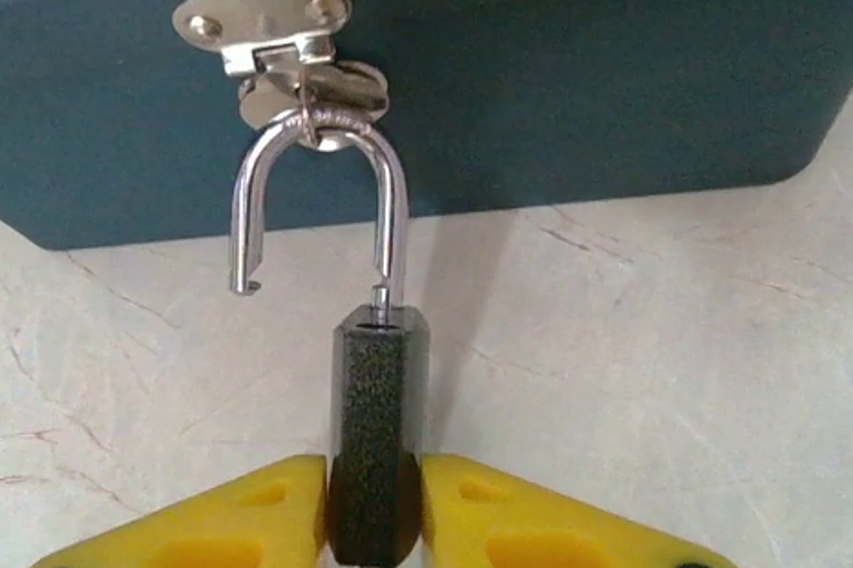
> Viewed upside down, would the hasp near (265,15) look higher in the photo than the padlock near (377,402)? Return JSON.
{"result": "no"}
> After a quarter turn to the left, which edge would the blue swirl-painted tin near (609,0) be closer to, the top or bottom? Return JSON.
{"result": "top"}
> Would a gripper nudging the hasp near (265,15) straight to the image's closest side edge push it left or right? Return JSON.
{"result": "left"}
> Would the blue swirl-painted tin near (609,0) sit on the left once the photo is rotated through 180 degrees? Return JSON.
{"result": "yes"}
